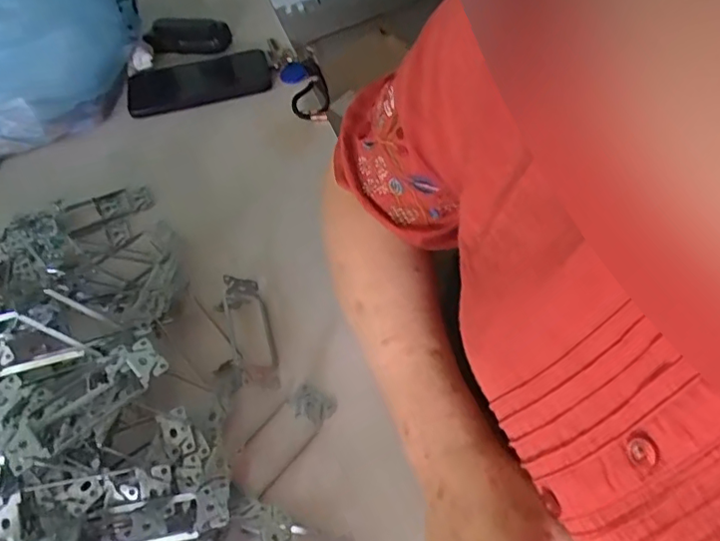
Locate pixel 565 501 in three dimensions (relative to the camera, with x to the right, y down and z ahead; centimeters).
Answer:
(9.9, 11.1, 27.4)

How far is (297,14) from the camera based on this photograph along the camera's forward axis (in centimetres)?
185.4

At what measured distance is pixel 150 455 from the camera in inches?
15.16

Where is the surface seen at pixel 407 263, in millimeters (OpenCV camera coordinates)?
(33, -5, 396)

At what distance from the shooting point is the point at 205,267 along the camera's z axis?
0.541 metres

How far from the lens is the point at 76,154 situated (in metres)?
0.642

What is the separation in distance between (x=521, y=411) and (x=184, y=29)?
26.96 inches

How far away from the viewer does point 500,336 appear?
0.283m

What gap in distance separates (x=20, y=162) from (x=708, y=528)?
0.685 meters

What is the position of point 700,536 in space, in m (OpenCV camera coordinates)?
(0.134, 0.104, 0.225)

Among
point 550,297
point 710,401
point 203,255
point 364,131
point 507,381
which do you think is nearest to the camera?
point 710,401

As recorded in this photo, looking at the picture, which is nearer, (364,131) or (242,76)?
(364,131)

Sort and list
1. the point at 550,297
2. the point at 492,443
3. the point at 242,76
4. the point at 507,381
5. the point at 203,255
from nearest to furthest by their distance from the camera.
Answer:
the point at 550,297
the point at 507,381
the point at 492,443
the point at 203,255
the point at 242,76

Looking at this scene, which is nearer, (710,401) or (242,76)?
(710,401)

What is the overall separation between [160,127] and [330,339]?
14.24 inches

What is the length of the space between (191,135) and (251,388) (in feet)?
1.201

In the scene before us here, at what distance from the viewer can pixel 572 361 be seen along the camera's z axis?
0.858ft

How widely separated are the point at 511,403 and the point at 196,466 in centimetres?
21.7

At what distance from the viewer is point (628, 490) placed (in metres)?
0.248

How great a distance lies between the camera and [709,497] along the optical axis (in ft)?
0.737

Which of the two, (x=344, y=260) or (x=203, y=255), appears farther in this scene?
(x=203, y=255)

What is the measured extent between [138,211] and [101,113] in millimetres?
162

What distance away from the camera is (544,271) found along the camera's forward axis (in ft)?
0.856
